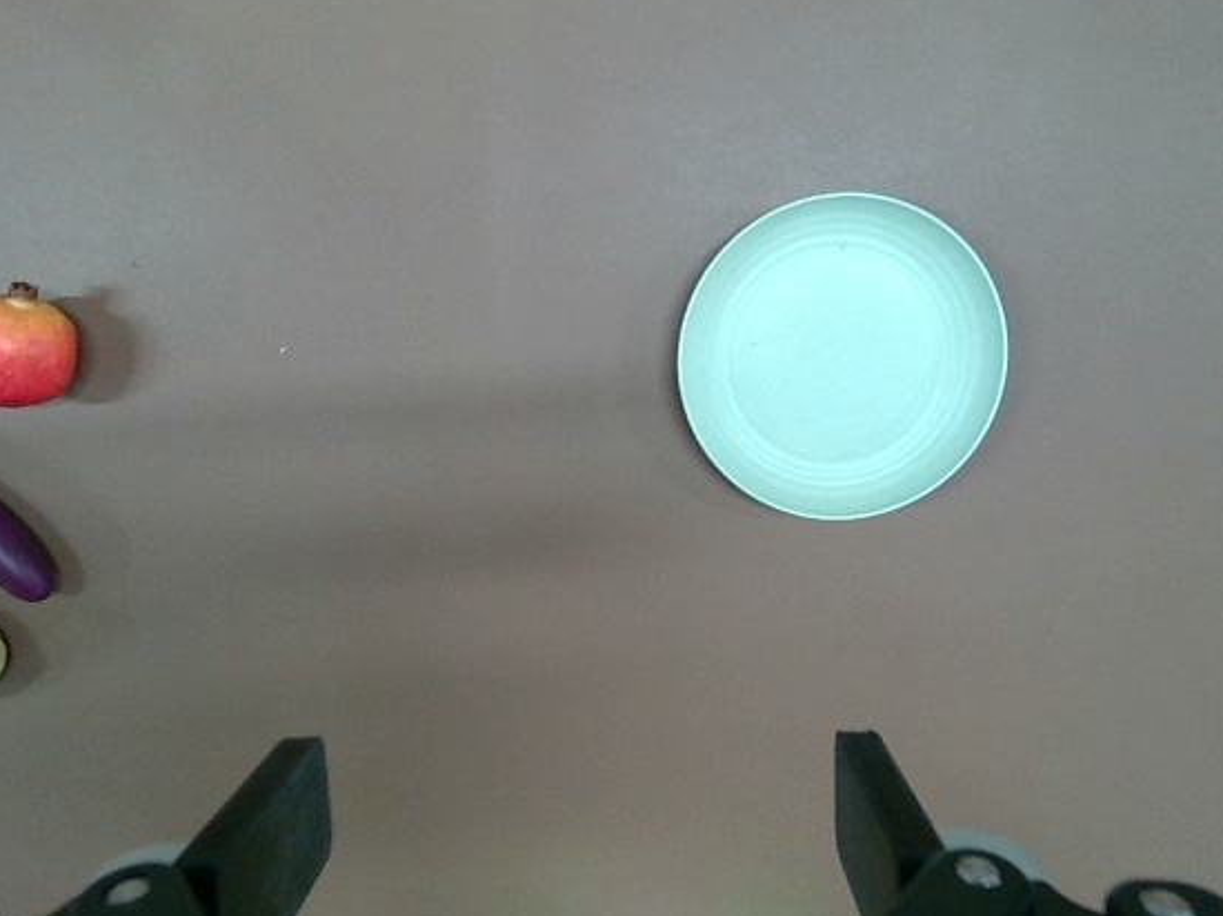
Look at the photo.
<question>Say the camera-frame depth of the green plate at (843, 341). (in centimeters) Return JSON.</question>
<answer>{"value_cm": 59.8}</answer>
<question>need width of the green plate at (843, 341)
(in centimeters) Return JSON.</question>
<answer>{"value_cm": 22.3}</answer>
